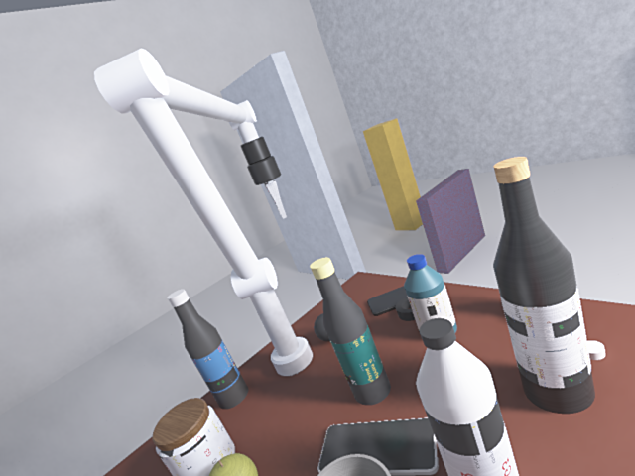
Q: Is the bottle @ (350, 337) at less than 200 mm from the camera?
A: no
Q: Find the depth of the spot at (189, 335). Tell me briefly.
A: 613 mm or so.
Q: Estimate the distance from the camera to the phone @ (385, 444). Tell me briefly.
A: Depth: 461 mm.
